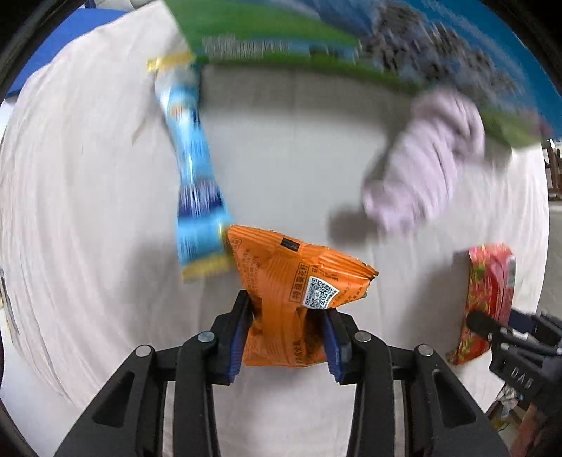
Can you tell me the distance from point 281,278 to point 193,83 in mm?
152

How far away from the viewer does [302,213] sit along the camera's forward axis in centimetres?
12.3

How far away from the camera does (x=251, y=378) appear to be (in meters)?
0.128

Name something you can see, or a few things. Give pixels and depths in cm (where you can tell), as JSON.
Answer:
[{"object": "lilac cloth", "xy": [425, 165], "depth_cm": 11.8}, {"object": "blue packet", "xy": [193, 169]}, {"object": "white-draped counter", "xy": [88, 211]}, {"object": "orange packet", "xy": [292, 299], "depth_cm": 8.8}, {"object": "big printed box", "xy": [316, 39]}]

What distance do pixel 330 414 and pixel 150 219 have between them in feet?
0.659

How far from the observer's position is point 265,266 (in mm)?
90

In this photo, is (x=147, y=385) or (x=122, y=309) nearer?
(x=147, y=385)

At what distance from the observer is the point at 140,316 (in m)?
0.125

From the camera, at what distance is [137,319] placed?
125 millimetres

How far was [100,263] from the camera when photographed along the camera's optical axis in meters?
0.123

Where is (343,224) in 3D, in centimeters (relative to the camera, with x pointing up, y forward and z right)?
(0.9, 12.5, 3.6)

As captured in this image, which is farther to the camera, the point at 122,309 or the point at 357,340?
the point at 122,309

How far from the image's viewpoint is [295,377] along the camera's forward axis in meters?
0.128

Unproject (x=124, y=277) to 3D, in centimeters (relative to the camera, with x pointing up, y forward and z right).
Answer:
(-2.8, 12.4, -11.5)

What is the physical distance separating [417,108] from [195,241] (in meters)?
0.183

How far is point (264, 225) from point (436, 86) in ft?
0.589

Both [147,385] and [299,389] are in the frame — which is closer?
[147,385]

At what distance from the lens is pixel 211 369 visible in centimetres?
6.1
